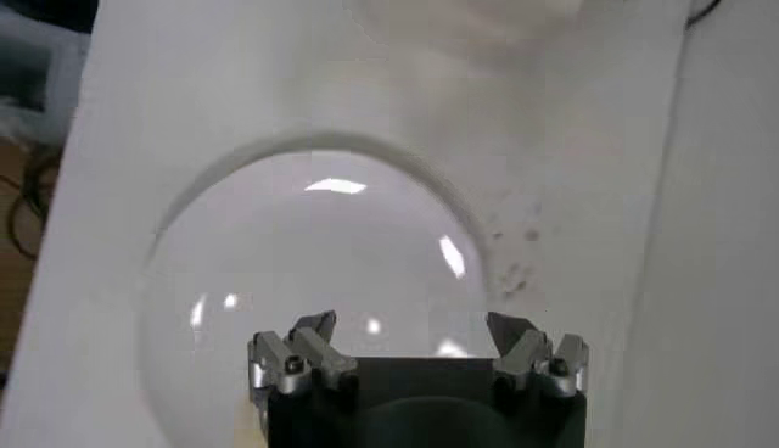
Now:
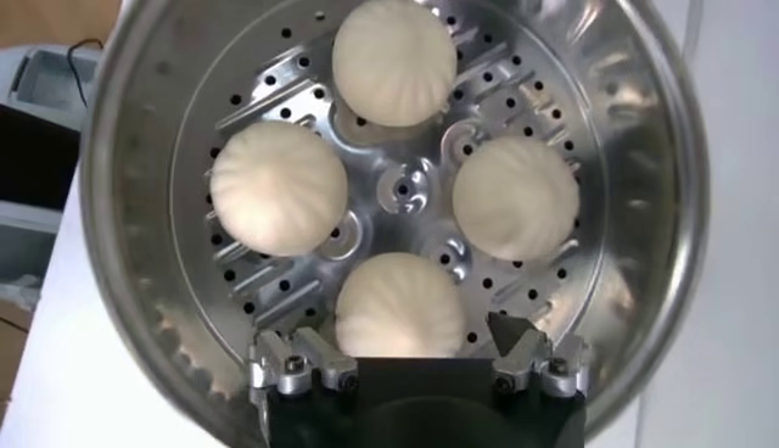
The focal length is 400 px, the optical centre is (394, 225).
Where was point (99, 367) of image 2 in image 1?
[178, 33]
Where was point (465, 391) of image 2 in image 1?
on the gripper
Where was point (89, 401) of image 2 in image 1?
[170, 66]
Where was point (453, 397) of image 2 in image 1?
on the gripper
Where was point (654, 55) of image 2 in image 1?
out of view
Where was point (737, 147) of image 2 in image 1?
out of view
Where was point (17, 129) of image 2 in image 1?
out of view
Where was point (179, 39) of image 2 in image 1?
out of view
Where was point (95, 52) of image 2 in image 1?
out of view
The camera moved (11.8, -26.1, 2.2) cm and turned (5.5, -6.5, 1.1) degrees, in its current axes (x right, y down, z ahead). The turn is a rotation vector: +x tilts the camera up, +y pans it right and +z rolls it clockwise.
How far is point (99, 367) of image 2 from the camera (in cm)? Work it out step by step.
Same point in image 1: (178, 33)
Lens distortion: small
With the camera's turn undone = (178, 33) rotated by (-5.5, 6.5, -1.1) degrees = (237, 90)
Parallax in y = 90 − 367 = -277 px
Pixels from centre = 90 − 225 = -135 px
Depth = (focal length × move down − pixels from centre × move ahead) / parallax = (400 × (-26.1) − (-135) × 2.2) / (-277) = (-10440 − (-297)) / (-277) = -10143 / (-277) = 36.6 cm
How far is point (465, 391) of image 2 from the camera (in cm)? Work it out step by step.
Same point in image 1: it moves with the camera, so can't triangulate
Depth by eye ≈ 14.6 cm
